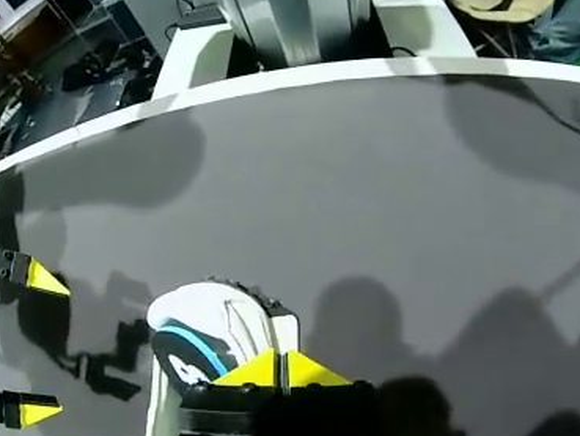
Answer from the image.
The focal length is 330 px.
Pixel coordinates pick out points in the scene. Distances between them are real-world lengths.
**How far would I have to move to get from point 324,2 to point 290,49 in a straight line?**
Roughly 129 millimeters.

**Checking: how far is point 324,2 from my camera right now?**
It's about 553 millimeters away.

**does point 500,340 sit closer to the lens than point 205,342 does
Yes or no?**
no

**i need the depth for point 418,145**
Its depth is about 318 millimeters.

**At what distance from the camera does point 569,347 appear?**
Somewhere near 204 millimeters.

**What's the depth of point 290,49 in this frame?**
Close to 639 millimeters.

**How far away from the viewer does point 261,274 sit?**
Estimated at 299 millimeters.

